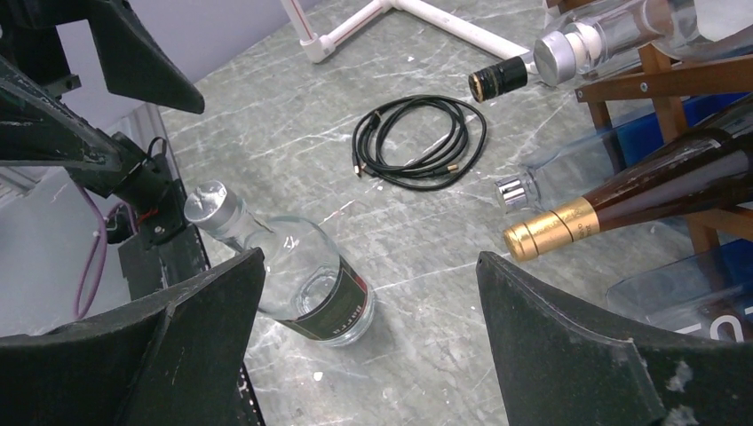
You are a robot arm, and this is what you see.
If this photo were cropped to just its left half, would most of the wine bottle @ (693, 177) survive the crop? no
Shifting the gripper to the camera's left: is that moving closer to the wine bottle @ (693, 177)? no
